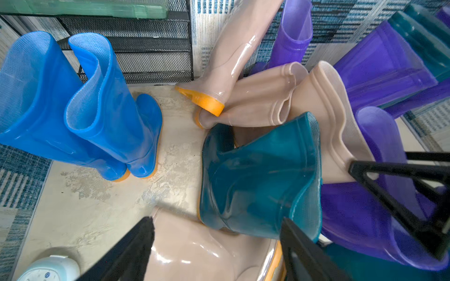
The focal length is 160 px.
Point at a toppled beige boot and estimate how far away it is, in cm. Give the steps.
Pixel: (319, 96)
Opposite edges: (304, 79), (354, 181)
Span in the image = √((354 - 304)² + (181 - 79)²) = 114 px
Actual span ≈ 15.2 cm
Distance = focal length · actual span / span in the image = 160 · 15.2 / 114 = 21.3 cm
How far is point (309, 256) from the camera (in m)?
0.071
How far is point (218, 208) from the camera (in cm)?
29.1
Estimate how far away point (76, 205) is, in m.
0.368
